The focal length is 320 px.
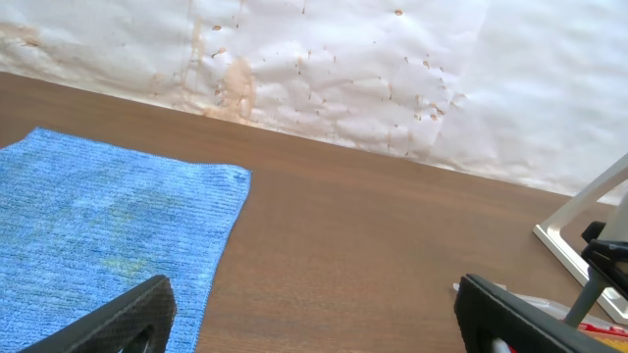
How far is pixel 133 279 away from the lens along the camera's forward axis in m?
0.27

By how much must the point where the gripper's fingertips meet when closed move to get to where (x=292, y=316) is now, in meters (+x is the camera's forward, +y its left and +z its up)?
(0.181, 0.012, -0.086)

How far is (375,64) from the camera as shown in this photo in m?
0.55

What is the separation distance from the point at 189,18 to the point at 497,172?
643 mm

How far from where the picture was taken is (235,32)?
530 millimetres

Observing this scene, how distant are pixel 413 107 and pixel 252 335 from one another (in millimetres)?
480

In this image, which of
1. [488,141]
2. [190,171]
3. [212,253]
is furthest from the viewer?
[488,141]

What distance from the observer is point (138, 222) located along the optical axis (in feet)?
1.07

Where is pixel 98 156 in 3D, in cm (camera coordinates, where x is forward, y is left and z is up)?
(40.3, 26.6, 2.7)

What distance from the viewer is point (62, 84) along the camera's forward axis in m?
0.56

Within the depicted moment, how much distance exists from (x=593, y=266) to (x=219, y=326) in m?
0.27

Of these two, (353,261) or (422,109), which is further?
(422,109)

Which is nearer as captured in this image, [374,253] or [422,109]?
[374,253]

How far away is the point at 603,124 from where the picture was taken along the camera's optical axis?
599 millimetres

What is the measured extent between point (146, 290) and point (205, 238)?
9.79 inches

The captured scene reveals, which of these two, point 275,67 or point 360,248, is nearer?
point 360,248

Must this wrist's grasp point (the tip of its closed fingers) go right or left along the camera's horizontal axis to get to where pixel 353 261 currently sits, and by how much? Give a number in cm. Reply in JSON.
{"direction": "right", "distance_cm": 5.2}

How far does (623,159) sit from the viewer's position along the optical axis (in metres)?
0.39

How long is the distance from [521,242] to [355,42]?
40.5cm

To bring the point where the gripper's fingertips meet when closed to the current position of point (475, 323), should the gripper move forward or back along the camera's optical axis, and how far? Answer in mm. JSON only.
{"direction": "back", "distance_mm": 17}

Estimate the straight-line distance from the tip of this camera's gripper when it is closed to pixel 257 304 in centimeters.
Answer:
20.3

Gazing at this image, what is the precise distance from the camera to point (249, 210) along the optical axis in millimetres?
386

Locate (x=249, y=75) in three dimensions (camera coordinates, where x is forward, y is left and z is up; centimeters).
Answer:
(56.1, 10.1, 17.9)

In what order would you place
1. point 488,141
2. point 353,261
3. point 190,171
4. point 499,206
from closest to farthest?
1. point 353,261
2. point 190,171
3. point 499,206
4. point 488,141

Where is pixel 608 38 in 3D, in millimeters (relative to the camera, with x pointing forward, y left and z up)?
(533, -509, 234)

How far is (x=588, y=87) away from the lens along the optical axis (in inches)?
22.39

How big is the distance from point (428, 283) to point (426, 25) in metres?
0.41
